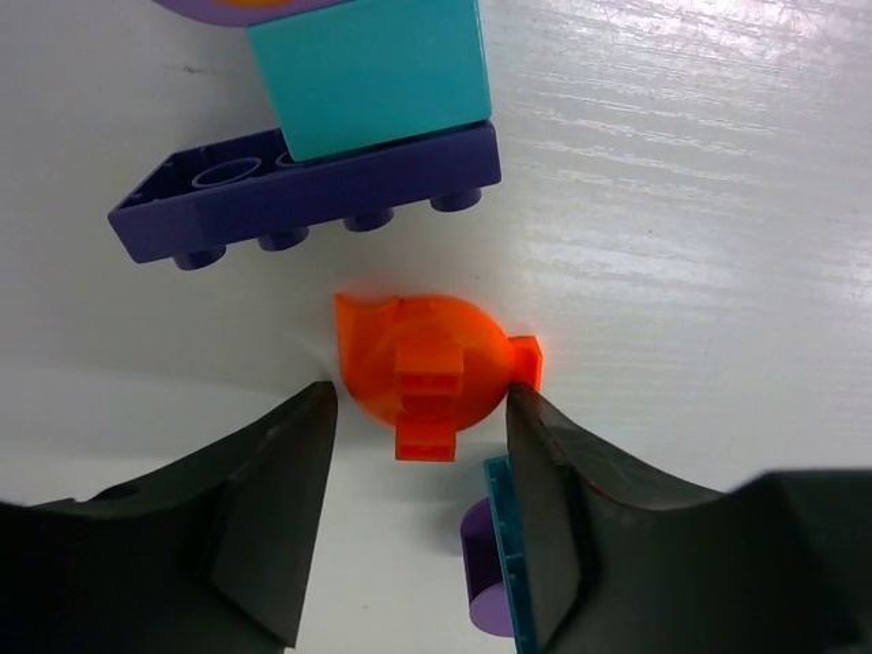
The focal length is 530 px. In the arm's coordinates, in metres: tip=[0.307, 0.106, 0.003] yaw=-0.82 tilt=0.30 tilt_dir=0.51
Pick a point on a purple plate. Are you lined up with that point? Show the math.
Purple plate: at (301, 205)
Where the gripper would land: (418, 392)
Error right in the picture ~ -0.018 m
Error up in the picture ~ 0.066 m
Picture right, in the arm's axes = (cos(yaw), sin(yaw)) = (cos(-0.82), sin(-0.82)) = (0.682, -0.731)
Picture up, in the arm's axes = (-sin(yaw), cos(yaw)) = (0.731, 0.682)
Move = error right * picture right + error up * picture up = -0.018 * (0.682, -0.731) + 0.066 * (0.731, 0.682) = (0.036, 0.058) m
Goal = tip + move = (0.307, 0.106) + (0.036, 0.058) = (0.343, 0.164) m
Distance to move = sqrt(0.036**2 + 0.058**2) = 0.068 m
Lined up (within 0.02 m)? 0.068 >= 0.02, so no
